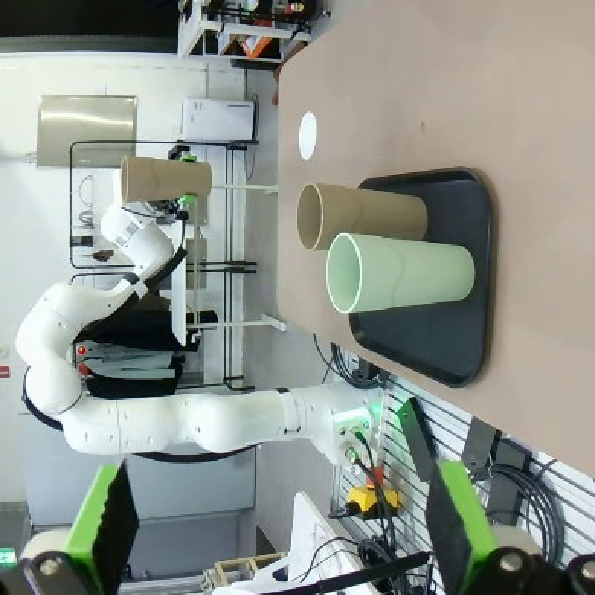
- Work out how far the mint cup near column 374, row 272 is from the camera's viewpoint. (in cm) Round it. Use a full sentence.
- The estimated depth of the mint cup near column 374, row 272 from the camera is 55 cm.
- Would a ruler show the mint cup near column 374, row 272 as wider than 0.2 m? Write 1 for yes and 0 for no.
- 0
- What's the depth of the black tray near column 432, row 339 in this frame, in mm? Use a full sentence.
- The black tray near column 432, row 339 appears at a camera distance of 694 mm.
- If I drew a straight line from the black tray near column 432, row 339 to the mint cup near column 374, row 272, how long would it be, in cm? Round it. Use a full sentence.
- distance from the black tray near column 432, row 339 to the mint cup near column 374, row 272 is roughly 20 cm
